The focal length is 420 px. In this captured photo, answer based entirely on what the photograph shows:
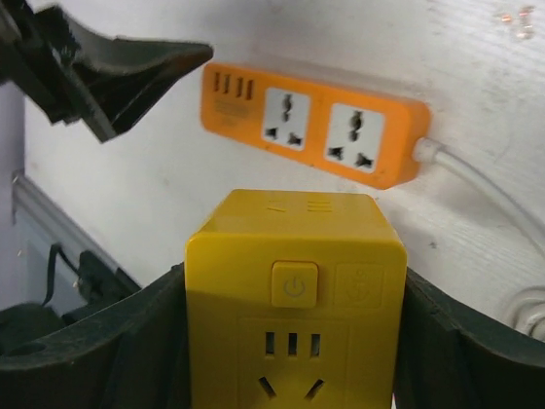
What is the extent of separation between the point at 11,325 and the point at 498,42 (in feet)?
1.46

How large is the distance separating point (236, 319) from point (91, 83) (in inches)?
5.79

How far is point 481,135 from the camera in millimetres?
221

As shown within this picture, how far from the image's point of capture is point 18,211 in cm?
64.6

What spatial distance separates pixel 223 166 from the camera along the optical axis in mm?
354

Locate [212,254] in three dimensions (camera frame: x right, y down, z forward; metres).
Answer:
(-0.015, 0.013, 0.109)

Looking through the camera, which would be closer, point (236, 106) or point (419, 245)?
point (419, 245)

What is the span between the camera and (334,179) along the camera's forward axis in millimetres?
287

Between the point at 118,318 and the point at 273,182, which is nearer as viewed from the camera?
the point at 118,318

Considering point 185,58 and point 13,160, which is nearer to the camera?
point 185,58

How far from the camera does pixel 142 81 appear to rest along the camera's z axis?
0.788 feet

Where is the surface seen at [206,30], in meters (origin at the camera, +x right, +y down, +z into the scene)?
(-0.050, -0.135, 0.335)

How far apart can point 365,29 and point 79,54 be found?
16.0 cm

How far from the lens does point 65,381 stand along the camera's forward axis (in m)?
0.06

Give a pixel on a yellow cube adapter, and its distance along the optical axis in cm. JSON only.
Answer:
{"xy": [297, 225], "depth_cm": 11.6}

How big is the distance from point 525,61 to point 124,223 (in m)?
0.41

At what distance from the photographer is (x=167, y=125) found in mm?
389

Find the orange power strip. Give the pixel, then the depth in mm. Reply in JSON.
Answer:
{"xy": [316, 125], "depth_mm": 252}

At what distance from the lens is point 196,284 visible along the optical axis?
0.11 metres

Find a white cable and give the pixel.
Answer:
(520, 221)
